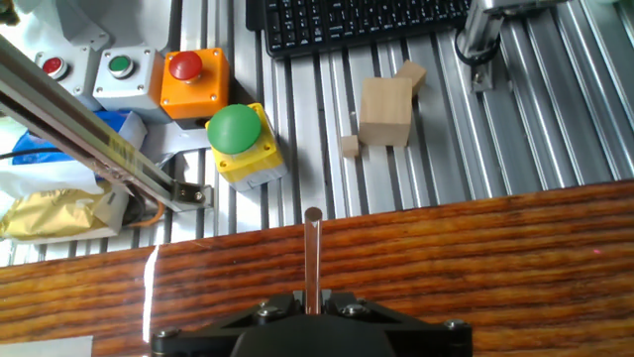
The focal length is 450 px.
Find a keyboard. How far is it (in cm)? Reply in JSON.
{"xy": [311, 26], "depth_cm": 59.9}
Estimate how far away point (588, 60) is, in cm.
55.4
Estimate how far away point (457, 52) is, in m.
0.541
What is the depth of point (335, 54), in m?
0.608
